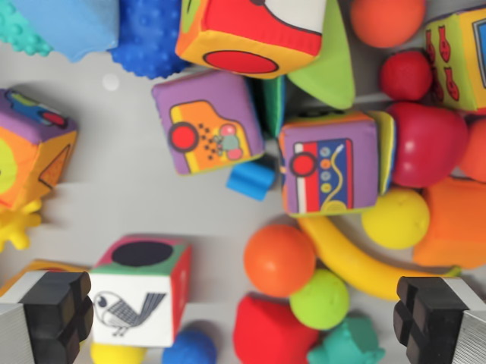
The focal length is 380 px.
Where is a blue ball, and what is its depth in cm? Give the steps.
Location: (193, 348)
Edge pixels: (171, 346), (215, 346)
Apparent size = 215 − 171 = 44 px
Real size ≈ 4.8 cm
Distance = focal length × real size / apparent size = 380 × 4.8 / 44 = 41.5 cm
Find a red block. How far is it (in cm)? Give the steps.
Location: (269, 335)
Edge pixels: (235, 327), (315, 342)
Apparent size = √((315 − 235)² + (342 − 327)²) = 81 px
Real size ≈ 9.1 cm
Distance = focal length × real size / apparent size = 380 × 9.1 / 81 = 42.7 cm
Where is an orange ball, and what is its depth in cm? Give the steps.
Location: (279, 253)
Edge pixels: (254, 234), (304, 284)
Apparent size = √((304 − 254)² + (284 − 234)²) = 71 px
Real size ≈ 6.9 cm
Distance = focal length × real size / apparent size = 380 × 6.9 / 71 = 36.9 cm
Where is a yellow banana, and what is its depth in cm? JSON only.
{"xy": [368, 274], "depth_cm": 39.7}
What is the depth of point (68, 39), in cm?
29.9
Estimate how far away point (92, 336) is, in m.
0.469
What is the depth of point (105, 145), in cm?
40.3
